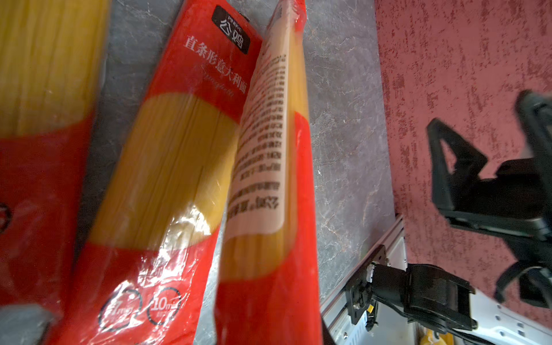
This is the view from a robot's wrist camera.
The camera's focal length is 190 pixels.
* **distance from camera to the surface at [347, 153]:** 39.4 cm
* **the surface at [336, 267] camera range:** 33.9 cm
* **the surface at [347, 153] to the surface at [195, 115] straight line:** 32.0 cm
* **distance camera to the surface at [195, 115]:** 15.5 cm
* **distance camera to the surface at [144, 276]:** 12.4 cm
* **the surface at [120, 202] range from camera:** 12.2 cm
